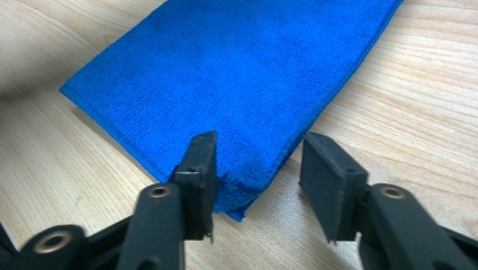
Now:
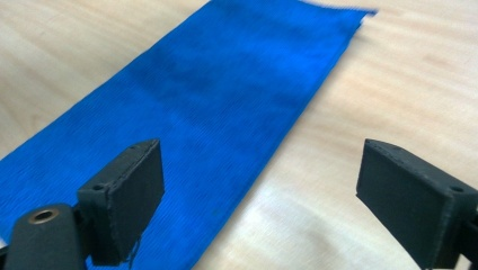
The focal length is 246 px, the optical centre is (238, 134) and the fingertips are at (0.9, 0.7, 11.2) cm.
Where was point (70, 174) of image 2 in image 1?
[159, 75]
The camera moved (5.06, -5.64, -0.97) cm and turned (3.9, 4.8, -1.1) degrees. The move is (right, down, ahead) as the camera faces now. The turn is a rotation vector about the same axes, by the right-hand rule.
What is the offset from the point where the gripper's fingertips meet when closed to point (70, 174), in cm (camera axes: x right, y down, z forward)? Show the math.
Same point in image 1: (159, 75)
Lens distortion: small
Without the rotation = (159, 75) rotated by (-3.9, -4.8, 1.1) degrees = (138, 89)
Disparity in y = 89 - 174 = -85 px
Pixels from centre = 89 - 134 = -45 px
Depth = (focal length * move down - pixels from centre * move ahead) / disparity = (246 * (-5.64) - (-45) * (-0.97)) / (-85) = (-1387.44 - 43.65) / (-85) = -1431.09 / (-85) = 16.8 cm
Right of the camera = (x - centre x) * depth / focal length = (70 - 238) * 16.8 / 246 = -11.5 cm
Down from the camera = (y - centre y) * depth / focal length = (174 - 134) * 16.8 / 246 = 2.7 cm
Offset = (right, down, depth) - fingertips = (-11.5, 2.7, 16.8) - (0.9, 0.7, 11.2) = (-12.4, 2.0, 5.6) cm
Would closing now pinch that exact spot? no
